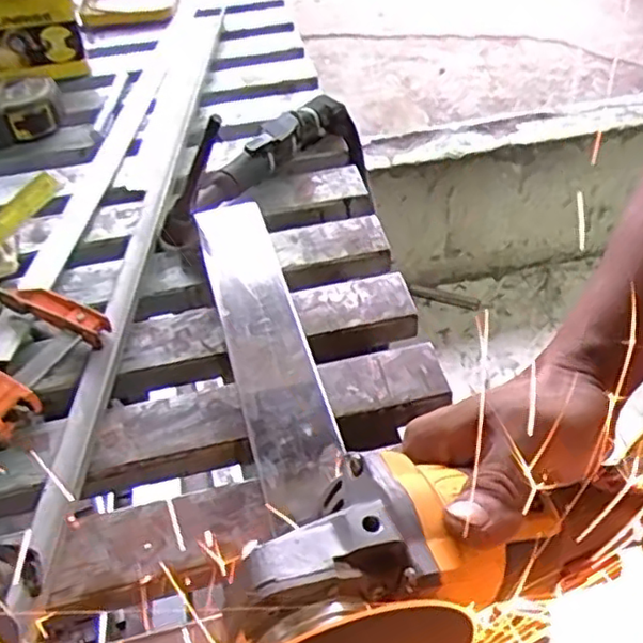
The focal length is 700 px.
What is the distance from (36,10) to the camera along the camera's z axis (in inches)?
29.37

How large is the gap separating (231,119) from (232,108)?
15 mm

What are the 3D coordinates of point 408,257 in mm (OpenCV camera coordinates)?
(214, -155, 1708)

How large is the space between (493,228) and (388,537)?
1.504 meters

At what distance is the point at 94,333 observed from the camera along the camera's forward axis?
48.7 cm

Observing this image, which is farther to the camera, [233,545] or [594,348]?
[233,545]

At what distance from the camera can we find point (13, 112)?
72.3cm

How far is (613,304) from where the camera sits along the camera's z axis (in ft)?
1.116

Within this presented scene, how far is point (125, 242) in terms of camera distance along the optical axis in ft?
2.972

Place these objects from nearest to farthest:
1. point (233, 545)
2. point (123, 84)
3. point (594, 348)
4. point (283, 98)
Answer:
1. point (594, 348)
2. point (233, 545)
3. point (283, 98)
4. point (123, 84)

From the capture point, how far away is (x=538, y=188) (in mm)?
1605

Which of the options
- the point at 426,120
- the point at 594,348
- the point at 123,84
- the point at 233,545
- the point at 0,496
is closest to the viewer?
the point at 594,348

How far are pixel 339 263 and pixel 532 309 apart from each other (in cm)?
124.3

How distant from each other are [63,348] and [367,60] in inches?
76.59

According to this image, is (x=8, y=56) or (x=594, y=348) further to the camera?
(x=8, y=56)

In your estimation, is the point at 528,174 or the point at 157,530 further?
the point at 528,174

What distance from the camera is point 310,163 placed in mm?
643

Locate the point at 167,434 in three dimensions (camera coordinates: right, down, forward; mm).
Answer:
(-94, 69, 440)

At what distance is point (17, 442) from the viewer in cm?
44.1

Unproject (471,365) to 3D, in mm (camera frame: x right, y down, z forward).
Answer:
(348, 103, 1606)

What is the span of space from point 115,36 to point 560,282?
1.232m

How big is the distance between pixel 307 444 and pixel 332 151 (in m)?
0.356

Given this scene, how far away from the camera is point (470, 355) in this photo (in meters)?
1.647
